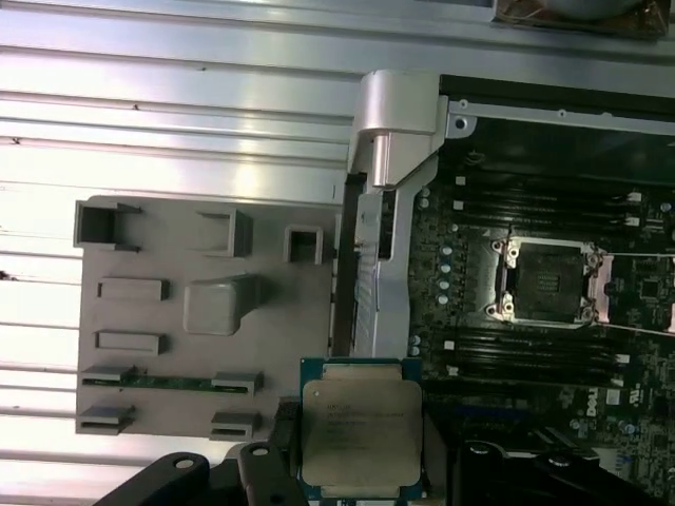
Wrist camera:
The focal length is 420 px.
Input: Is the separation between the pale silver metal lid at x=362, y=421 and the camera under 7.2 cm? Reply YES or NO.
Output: NO
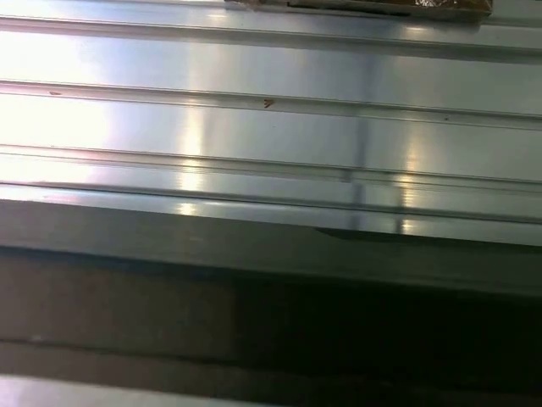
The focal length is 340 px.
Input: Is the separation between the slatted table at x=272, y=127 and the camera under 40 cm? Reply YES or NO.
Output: YES
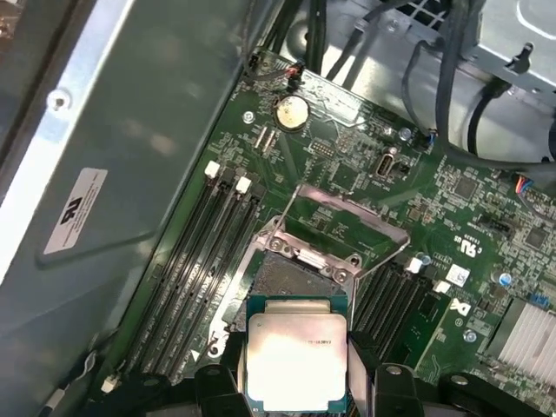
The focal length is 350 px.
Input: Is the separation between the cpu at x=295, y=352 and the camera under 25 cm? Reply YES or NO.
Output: YES
